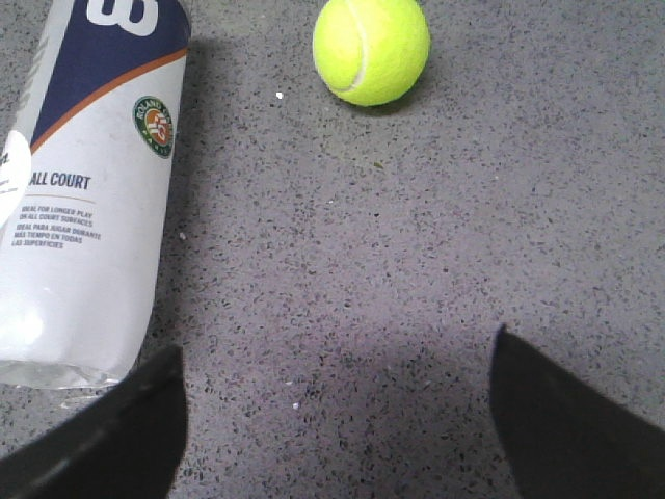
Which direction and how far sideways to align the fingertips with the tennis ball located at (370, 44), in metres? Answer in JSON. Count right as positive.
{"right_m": 0.017}
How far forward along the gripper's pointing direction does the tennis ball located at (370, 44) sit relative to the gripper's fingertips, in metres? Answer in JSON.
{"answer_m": 0.192}
